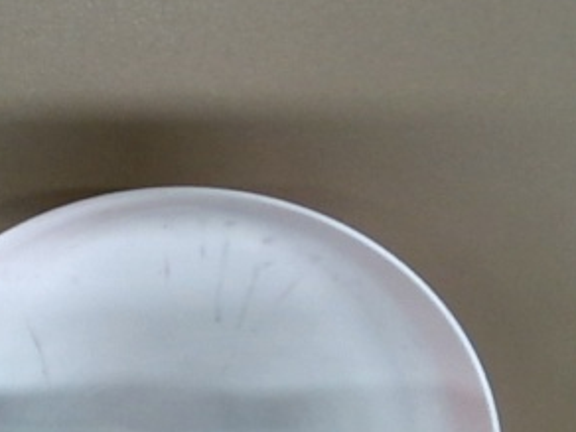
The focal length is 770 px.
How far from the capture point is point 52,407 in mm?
215

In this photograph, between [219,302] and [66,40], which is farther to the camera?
[219,302]

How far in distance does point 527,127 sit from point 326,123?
2.21 inches

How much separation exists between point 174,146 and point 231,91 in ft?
0.07

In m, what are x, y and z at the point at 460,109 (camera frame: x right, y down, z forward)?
(0.046, -0.029, 0.219)

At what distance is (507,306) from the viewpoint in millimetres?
235

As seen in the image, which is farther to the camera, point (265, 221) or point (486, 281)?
point (486, 281)

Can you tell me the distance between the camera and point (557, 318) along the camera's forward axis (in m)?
0.24

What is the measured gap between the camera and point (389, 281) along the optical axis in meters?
0.21

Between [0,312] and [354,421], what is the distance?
0.357ft

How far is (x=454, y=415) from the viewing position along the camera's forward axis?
22.8cm

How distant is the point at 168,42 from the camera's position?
0.20 metres

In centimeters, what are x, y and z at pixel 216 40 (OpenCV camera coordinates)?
(-1.9, -4.6, 20.3)

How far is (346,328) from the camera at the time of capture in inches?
8.84

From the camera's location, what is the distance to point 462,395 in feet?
0.73

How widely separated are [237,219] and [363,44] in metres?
0.06

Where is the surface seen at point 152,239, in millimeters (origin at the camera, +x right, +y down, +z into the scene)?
(-37, 7, 208)

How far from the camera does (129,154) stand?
205mm

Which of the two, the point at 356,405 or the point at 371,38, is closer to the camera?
the point at 371,38

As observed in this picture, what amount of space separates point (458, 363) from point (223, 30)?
111mm

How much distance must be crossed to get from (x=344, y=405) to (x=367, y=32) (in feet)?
0.35
